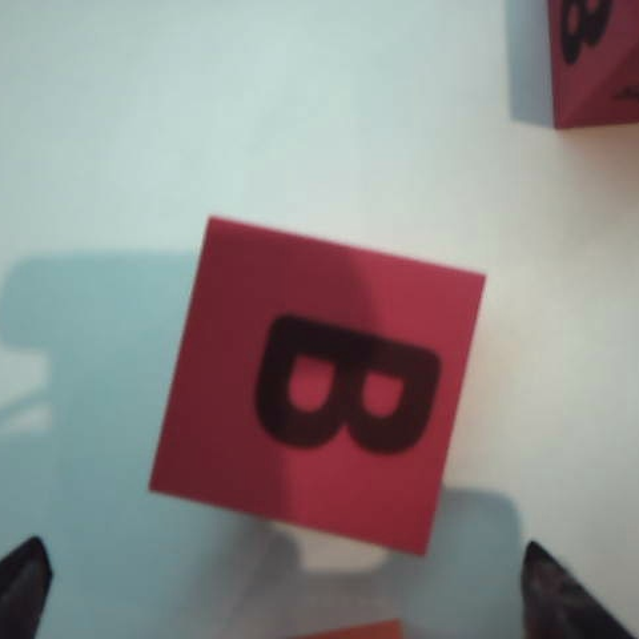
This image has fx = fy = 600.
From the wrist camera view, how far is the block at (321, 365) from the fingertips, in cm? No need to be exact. approx 3cm
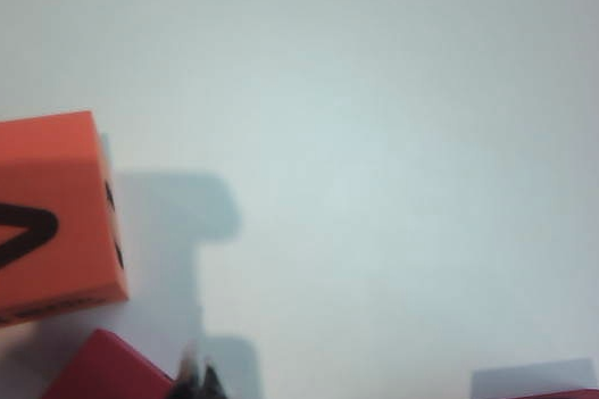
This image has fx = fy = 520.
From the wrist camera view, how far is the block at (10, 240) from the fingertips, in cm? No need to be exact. approx 7cm
